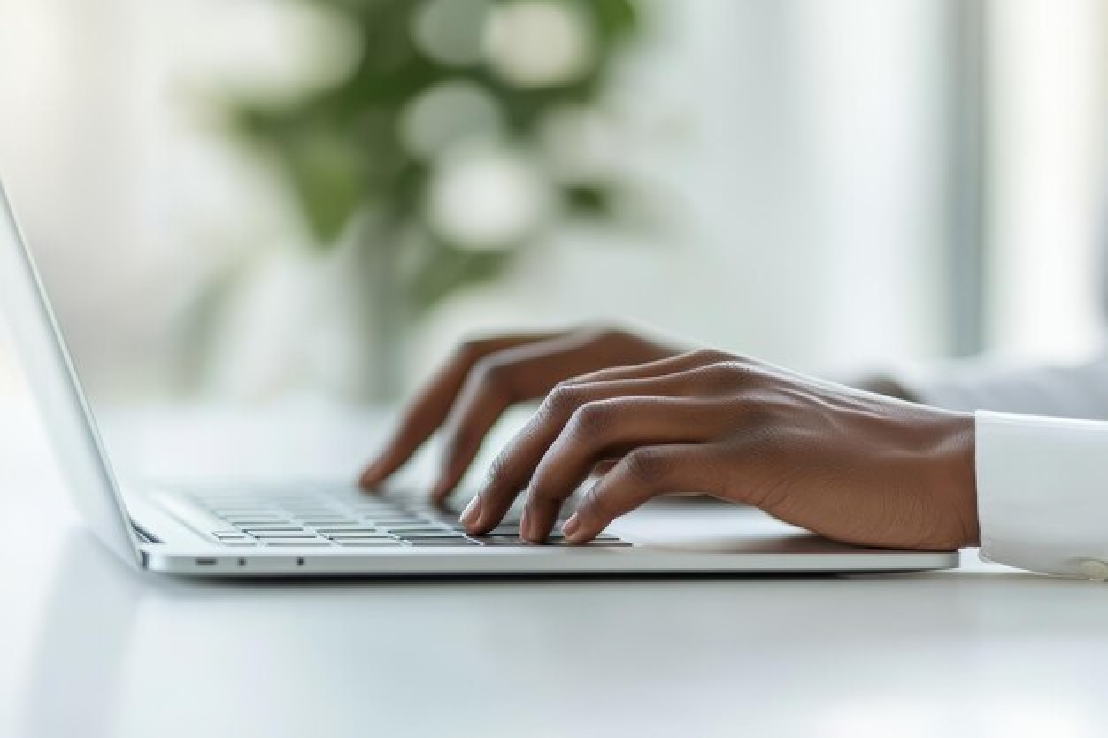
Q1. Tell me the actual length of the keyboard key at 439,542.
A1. 1.7 cm.

